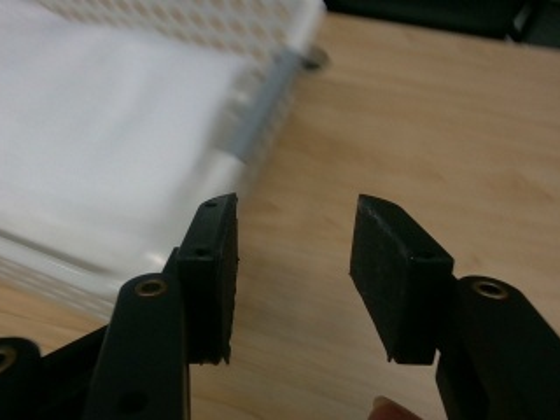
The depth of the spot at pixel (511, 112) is 30.0cm.
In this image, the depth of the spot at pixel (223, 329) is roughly 7.6cm.
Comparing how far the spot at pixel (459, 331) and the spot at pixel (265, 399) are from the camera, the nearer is the spot at pixel (459, 331).
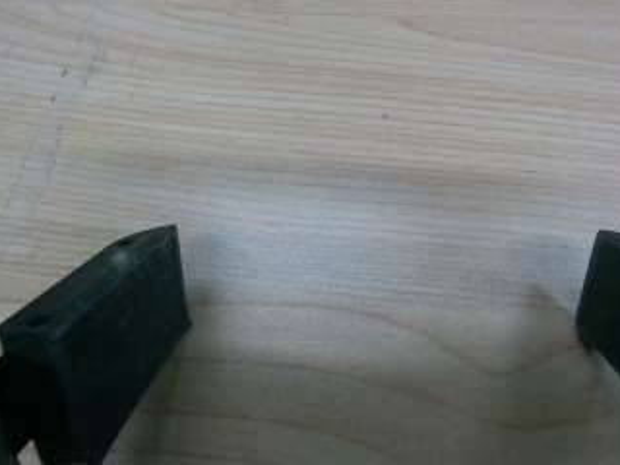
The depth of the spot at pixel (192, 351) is 9.7cm.
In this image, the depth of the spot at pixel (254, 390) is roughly 9.3cm.
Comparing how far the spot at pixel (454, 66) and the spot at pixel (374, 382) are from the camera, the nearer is the spot at pixel (374, 382).
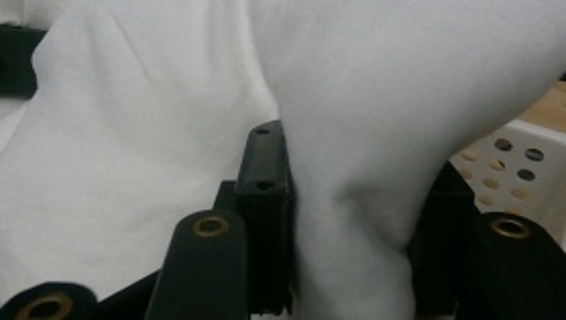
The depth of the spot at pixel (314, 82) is 7.8cm.
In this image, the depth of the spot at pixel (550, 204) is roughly 22.5cm.
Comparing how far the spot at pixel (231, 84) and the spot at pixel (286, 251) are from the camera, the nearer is the spot at pixel (286, 251).
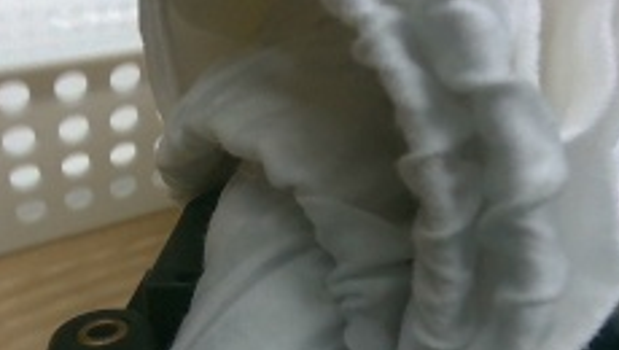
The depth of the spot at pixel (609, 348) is 7.0cm.
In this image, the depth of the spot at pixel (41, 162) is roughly 16.6cm.
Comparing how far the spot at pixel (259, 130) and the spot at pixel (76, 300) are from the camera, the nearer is the spot at pixel (259, 130).
